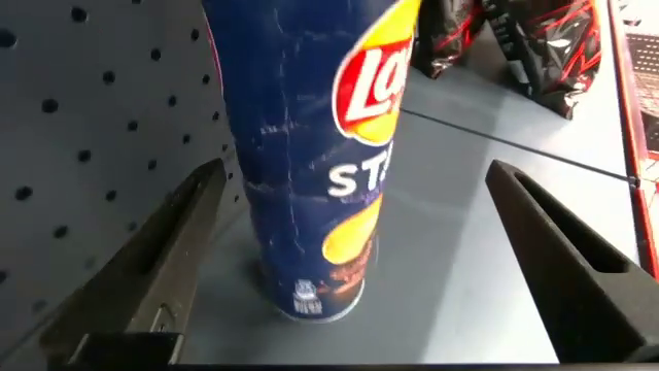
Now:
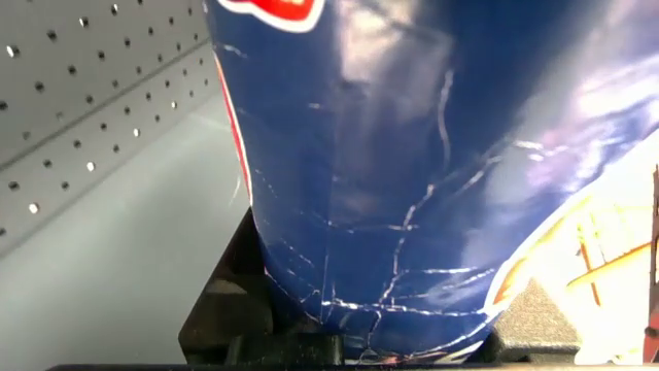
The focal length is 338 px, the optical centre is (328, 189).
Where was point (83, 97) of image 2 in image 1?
[220, 146]
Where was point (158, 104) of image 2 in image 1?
hidden
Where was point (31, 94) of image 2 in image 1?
[178, 148]
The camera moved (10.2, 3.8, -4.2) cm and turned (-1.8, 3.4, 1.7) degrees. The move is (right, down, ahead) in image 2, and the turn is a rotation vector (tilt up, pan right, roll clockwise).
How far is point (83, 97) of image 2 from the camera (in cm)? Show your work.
Match in image 1: (220, 146)
Lens distortion: small
Corrected for the turn = (220, 146) rotated by (1.8, -3.4, -1.7) degrees = (195, 138)
Disparity in x = 195 − 83 = 112 px
Pixels from centre = 195 − 328 = -133 px
Depth = (focal length × move right − pixels from centre × move ahead) / disparity = (338 × 10.2 − (-133) × (-4.2)) / 112 = (3447.6 − 558.6) / 112 = 2889 / 112 = 25.8 cm
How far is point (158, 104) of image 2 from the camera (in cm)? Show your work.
Match in image 1: hidden, so can't triangulate
Depth ≈ 31.6 cm
